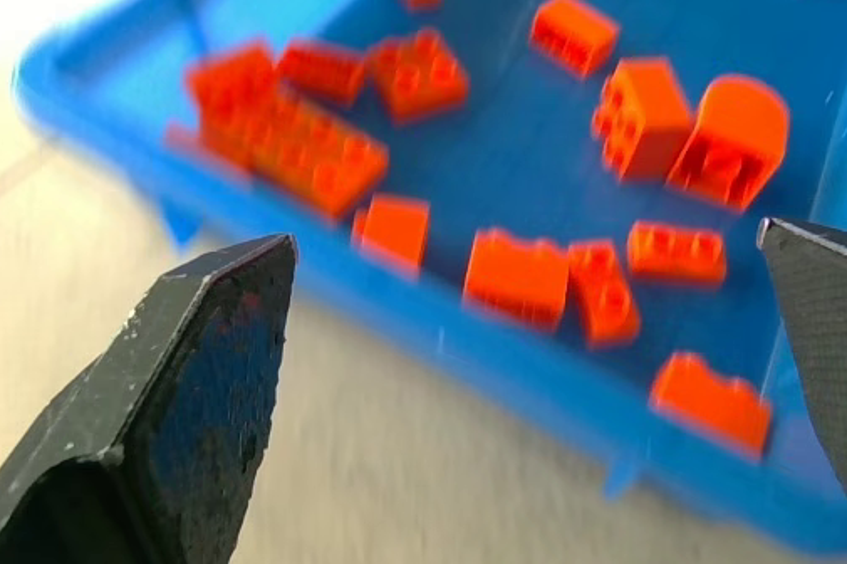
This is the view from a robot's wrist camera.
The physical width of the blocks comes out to 3.6 cm.
